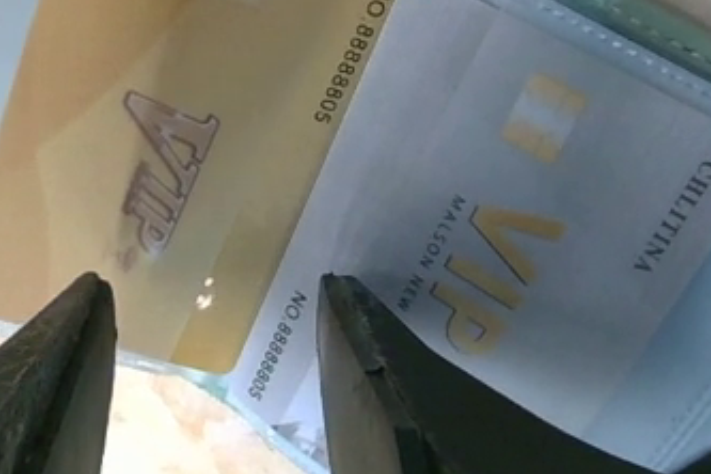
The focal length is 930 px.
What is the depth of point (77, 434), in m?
0.109
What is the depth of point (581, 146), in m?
0.127
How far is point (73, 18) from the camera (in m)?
0.143
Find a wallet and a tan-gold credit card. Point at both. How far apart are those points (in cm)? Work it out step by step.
Wallet: at (291, 82), depth ~ 14.6 cm
Tan-gold credit card: at (214, 3), depth ~ 14.3 cm
Offset in the image plane ~ 1.7 cm
Depth offset = 14.6 - 14.3 = 0.3 cm
Total distance = sqrt(offset in the image plane**2 + depth offset**2) = sqrt(1.7**2 + 0.3**2) = 1.7 cm
